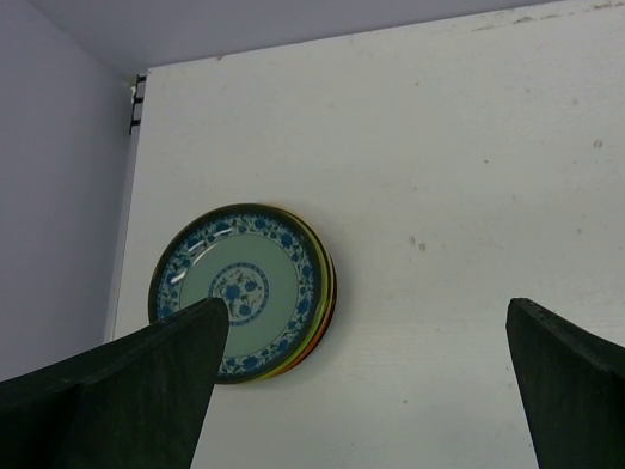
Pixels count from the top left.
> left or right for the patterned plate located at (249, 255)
left
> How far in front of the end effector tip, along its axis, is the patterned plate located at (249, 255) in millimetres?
171
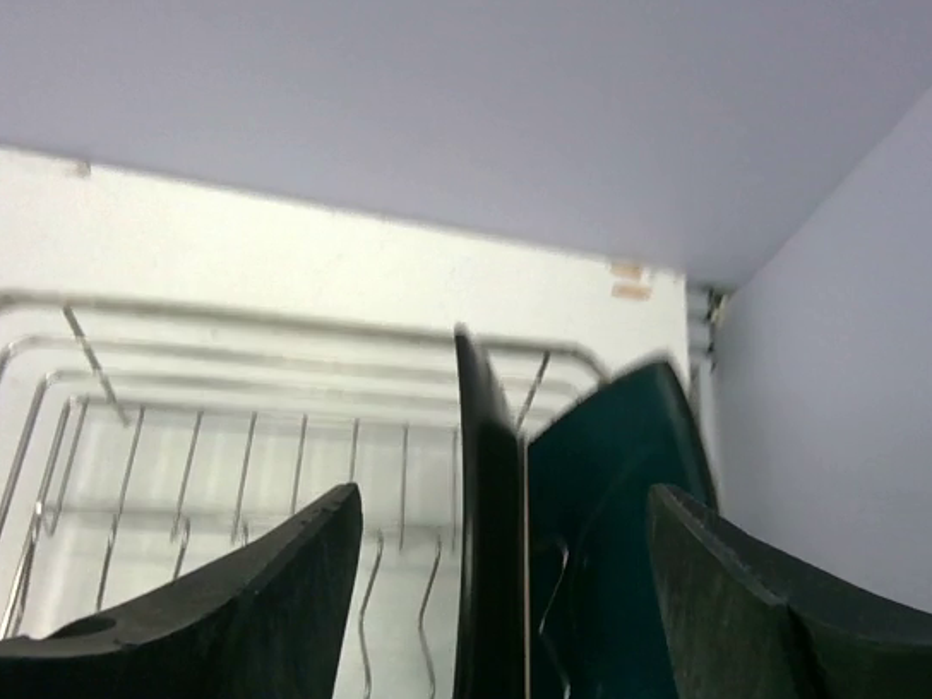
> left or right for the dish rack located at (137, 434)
left
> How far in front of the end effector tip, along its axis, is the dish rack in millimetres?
167
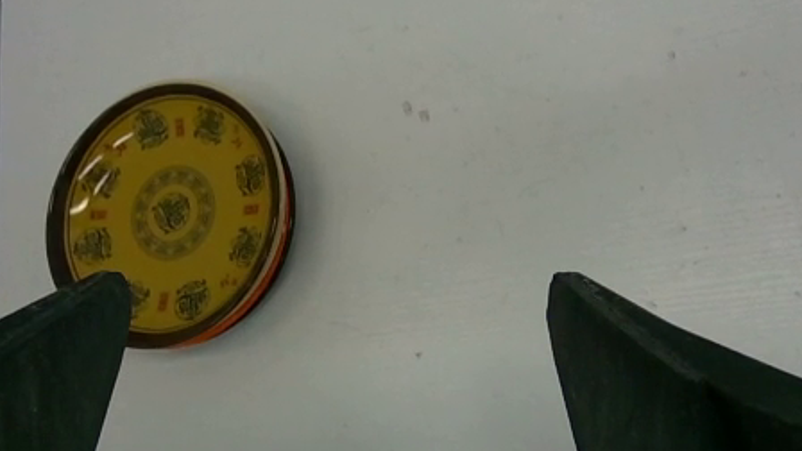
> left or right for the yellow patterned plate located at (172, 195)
left
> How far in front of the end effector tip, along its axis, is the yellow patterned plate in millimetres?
179
